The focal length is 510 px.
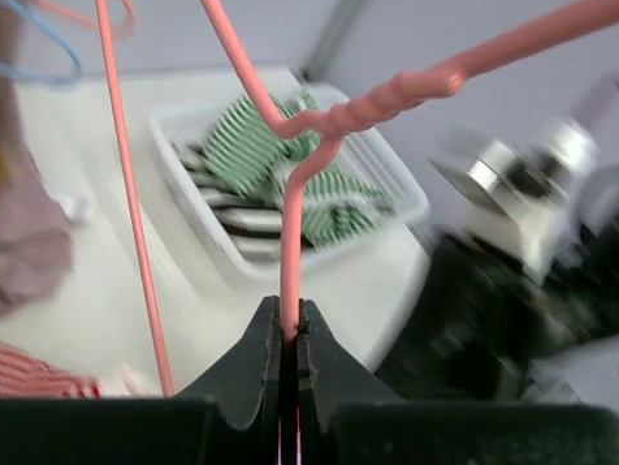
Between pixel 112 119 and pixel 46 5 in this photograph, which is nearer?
pixel 46 5

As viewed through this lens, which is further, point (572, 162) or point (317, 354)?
point (572, 162)

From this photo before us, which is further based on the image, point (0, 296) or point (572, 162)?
point (0, 296)

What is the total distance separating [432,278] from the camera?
286 millimetres

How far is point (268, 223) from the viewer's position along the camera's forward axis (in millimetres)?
654

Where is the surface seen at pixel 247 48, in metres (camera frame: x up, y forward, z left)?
(0.327, 0.914, 0.111)

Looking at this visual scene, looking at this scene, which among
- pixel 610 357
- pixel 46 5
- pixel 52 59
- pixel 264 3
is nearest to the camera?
pixel 46 5

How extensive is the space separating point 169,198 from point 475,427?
0.693m

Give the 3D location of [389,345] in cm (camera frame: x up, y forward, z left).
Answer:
(-6.5, 28.9, -4.6)

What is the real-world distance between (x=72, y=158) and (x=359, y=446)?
714mm

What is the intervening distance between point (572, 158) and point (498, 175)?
0.034m

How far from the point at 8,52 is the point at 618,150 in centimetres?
71.0

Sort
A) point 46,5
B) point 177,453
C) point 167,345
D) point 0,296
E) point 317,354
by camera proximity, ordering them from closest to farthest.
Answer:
point 177,453 < point 317,354 < point 0,296 < point 167,345 < point 46,5

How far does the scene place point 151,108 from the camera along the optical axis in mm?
781

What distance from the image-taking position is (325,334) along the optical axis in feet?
0.381

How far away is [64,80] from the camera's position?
727 millimetres

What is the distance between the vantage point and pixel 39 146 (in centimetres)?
65.2

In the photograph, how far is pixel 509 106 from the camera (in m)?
0.782

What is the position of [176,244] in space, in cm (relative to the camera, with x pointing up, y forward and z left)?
(-1.5, 65.5, 17.3)

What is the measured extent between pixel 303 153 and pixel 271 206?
96mm

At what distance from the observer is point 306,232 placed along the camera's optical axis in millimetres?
660

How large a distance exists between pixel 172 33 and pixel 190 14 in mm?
40

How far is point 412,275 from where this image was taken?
0.815m
